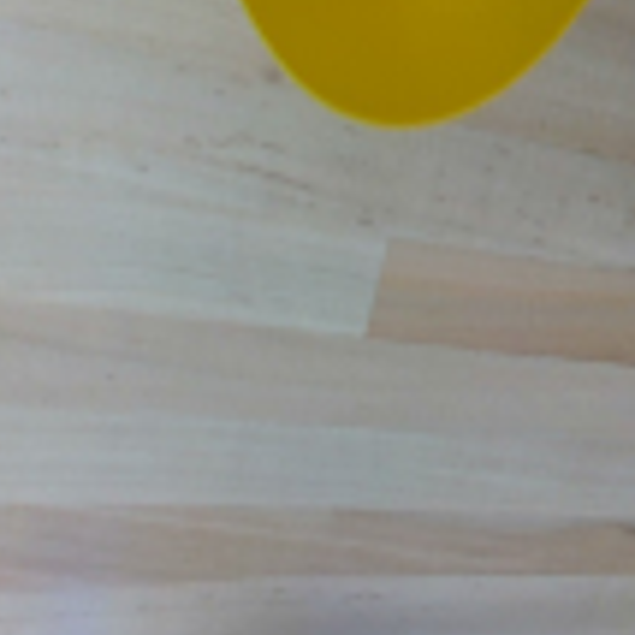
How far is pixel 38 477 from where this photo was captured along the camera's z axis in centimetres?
28.7

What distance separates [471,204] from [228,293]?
9.5 centimetres

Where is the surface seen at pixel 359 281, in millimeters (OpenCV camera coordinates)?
(16, -10, 283)

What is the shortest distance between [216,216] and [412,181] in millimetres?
72

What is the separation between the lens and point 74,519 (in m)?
0.301

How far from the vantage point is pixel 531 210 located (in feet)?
0.947

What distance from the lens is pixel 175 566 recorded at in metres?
0.329

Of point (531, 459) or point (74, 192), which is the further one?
point (531, 459)

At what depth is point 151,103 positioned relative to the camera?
9.10 inches

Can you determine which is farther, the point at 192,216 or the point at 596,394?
the point at 596,394

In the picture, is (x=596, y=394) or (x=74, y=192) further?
(x=596, y=394)

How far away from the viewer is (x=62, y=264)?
0.815 ft

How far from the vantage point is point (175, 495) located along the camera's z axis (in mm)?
309

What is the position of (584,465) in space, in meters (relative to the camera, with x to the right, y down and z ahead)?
(0.132, 0.055, 0.368)

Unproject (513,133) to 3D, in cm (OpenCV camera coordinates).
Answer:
(7.1, -5.0, 27.1)

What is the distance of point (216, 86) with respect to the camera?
23.4 centimetres

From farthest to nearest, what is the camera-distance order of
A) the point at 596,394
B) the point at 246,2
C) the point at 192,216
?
the point at 596,394 > the point at 192,216 > the point at 246,2

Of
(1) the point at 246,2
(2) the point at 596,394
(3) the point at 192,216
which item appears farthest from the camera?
(2) the point at 596,394

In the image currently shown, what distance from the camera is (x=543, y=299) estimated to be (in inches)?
12.26

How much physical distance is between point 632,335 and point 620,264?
34 millimetres

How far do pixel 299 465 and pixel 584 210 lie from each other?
0.141 meters

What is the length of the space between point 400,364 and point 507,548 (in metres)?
0.123
